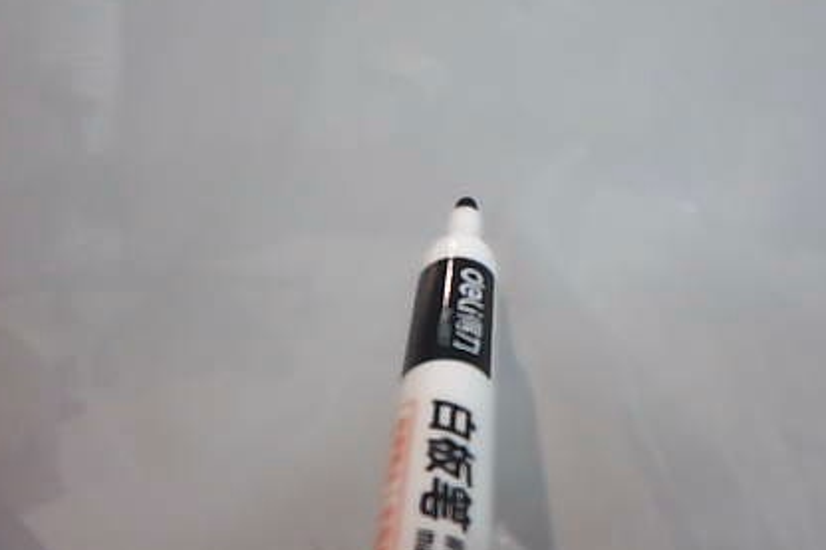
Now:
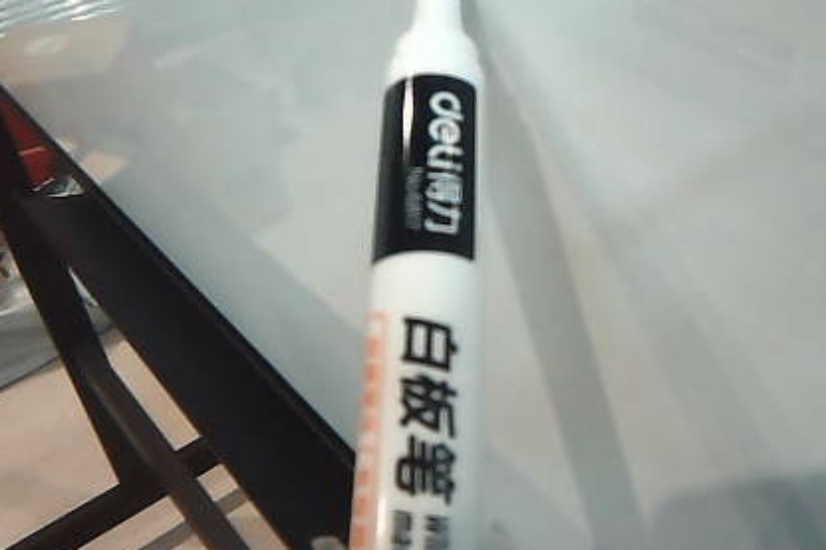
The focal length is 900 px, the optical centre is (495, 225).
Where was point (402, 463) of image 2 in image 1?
moved
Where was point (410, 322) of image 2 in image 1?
moved
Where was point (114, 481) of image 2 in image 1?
out of view
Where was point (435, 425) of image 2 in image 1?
moved
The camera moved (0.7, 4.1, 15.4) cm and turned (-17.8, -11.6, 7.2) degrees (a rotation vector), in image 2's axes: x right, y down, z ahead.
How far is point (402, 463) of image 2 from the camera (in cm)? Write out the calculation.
Match in image 1: it moved, so can't triangulate
Depth ≈ 9.2 cm
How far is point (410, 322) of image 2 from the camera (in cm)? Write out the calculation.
Match in image 1: it moved, so can't triangulate
Depth ≈ 10.1 cm
